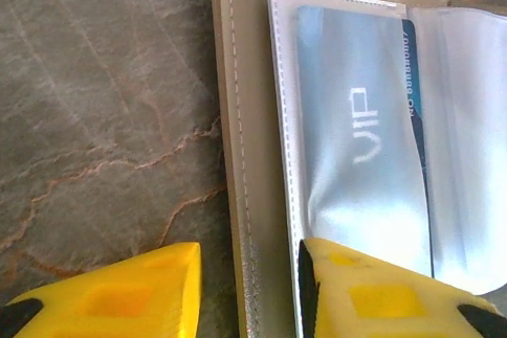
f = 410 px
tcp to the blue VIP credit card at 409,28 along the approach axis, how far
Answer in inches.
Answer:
2.3 in
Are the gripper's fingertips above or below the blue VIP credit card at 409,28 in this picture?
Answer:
below
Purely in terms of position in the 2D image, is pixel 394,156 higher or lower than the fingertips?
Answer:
higher
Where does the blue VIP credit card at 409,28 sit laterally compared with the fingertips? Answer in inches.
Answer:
2.0 in to the right
